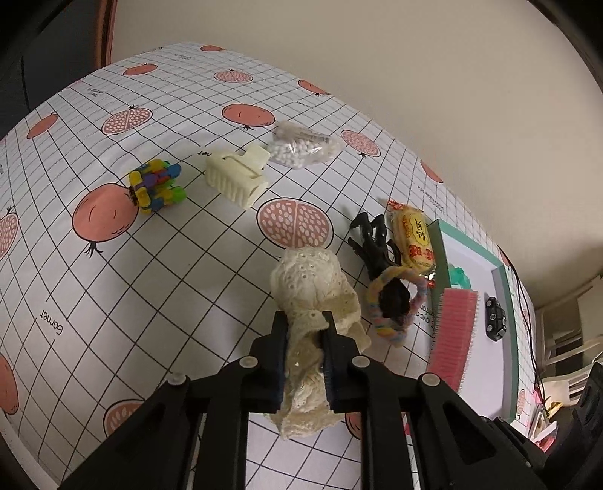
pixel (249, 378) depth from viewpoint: 2.7 inches
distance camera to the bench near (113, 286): 5.0 inches
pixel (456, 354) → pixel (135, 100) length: 17.4 inches
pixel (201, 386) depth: 2.5 inches
